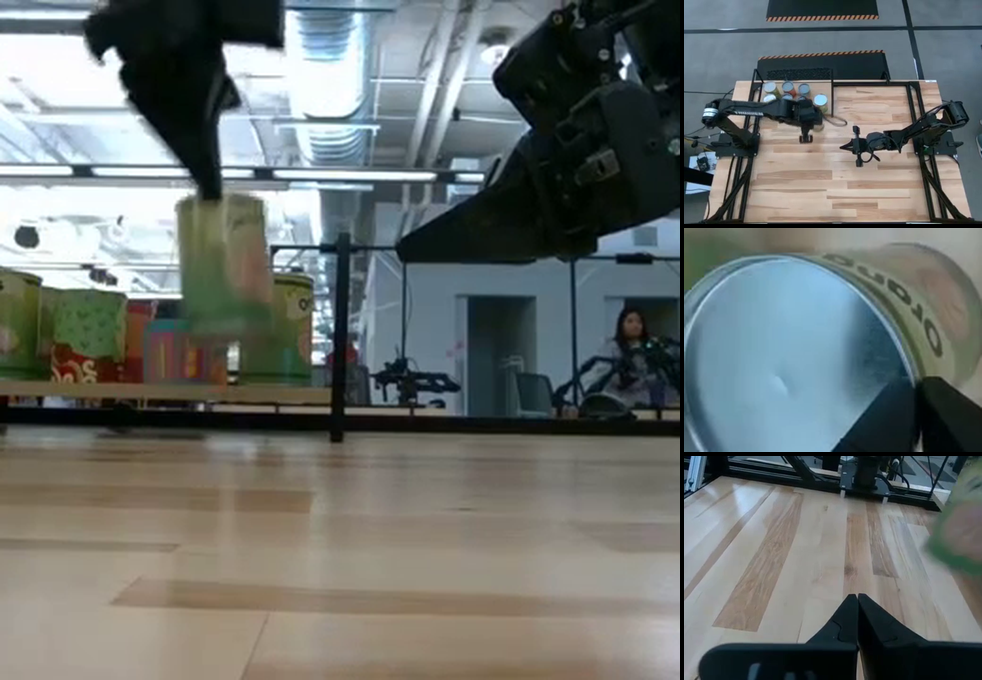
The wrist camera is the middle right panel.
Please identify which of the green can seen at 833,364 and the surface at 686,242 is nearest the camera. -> The closer one is the green can seen at 833,364.
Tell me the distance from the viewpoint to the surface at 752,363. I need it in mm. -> It's about 127 mm away.
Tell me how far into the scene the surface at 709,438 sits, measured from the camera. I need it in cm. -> Depth: 13.5 cm.
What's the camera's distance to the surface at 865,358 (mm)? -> It's roughly 118 mm from the lens.
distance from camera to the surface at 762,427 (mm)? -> 129 mm or so.
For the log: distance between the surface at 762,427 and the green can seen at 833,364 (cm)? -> It's about 2.6 cm.
